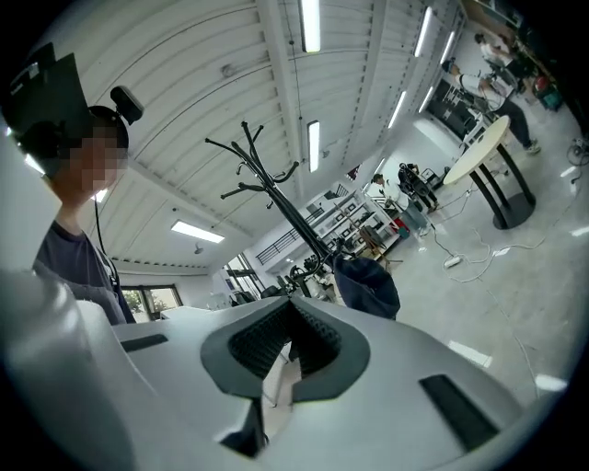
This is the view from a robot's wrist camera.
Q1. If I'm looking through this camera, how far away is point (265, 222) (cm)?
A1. Maybe 403.6 centimetres.

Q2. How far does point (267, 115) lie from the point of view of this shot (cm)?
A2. The depth is 156.7 centimetres.

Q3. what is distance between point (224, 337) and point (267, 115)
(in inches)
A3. My estimate is 89.2 inches.

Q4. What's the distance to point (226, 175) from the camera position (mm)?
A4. Depth: 2001 millimetres.

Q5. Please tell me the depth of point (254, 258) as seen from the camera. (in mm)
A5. The camera is 4295 millimetres from point (254, 258).

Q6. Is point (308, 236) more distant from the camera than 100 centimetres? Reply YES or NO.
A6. NO.

